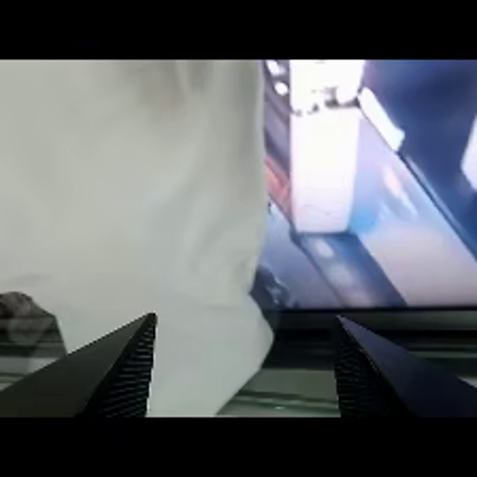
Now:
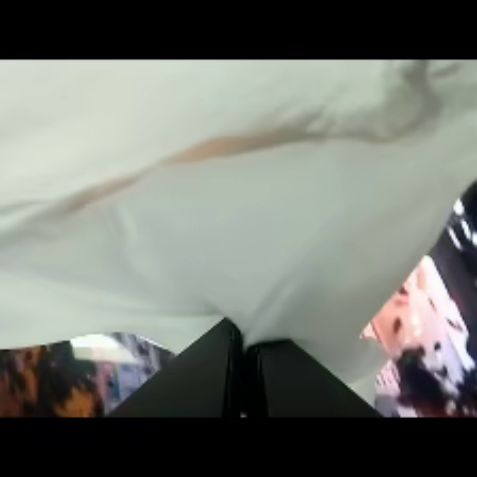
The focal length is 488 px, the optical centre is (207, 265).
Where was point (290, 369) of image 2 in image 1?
on the gripper
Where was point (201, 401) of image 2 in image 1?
on the gripper
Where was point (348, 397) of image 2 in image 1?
on the gripper
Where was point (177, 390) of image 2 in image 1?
on the gripper
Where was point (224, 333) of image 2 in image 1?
on the gripper
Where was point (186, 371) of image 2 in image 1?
on the gripper
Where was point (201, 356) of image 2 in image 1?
on the gripper
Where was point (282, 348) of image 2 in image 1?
on the gripper
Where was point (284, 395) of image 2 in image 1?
on the gripper
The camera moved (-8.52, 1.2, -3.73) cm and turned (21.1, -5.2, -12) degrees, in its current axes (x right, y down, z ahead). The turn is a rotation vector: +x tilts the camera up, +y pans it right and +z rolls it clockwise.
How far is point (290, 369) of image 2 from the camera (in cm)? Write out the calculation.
In image 1: it moves with the camera, so can't triangulate
Depth by eye ≈ 12.7 cm
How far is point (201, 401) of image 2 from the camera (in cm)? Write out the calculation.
In image 1: it moves with the camera, so can't triangulate
Depth by eye ≈ 11.0 cm
